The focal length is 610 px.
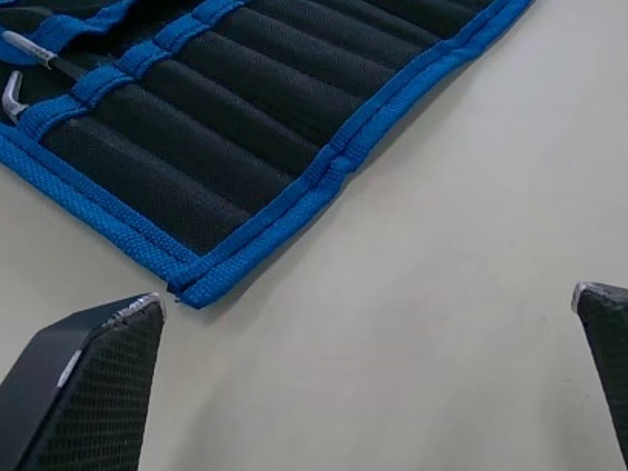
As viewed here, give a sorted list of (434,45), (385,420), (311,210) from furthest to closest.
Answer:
(434,45) > (311,210) > (385,420)

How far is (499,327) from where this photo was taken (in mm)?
136

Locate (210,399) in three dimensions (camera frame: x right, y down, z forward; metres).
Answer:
(-0.022, 0.035, 0.127)

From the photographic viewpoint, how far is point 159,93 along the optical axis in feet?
0.611

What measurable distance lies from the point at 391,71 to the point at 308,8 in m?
0.044

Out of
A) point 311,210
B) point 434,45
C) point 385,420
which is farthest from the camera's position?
point 434,45

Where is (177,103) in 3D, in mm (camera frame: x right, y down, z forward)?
(-41, -40, 184)

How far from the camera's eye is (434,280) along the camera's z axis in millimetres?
145

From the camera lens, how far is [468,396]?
12.5cm

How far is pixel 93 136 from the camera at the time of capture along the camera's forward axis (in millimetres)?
171

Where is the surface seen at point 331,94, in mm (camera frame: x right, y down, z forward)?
(5, -43, 188)

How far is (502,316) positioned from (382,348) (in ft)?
0.096

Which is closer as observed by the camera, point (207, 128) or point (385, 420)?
point (385, 420)

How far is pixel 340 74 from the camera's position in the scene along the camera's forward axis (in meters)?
0.195

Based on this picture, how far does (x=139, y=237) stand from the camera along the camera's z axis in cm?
15.2

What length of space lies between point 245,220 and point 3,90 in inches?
3.72

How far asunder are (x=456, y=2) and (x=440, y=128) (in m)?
0.070

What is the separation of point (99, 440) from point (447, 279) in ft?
0.310

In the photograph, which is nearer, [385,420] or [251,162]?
[385,420]

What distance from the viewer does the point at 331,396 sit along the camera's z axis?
0.413 feet

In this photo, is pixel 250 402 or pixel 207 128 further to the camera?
pixel 207 128

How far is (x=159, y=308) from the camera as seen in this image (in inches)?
4.03

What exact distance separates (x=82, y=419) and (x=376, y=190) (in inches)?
4.39
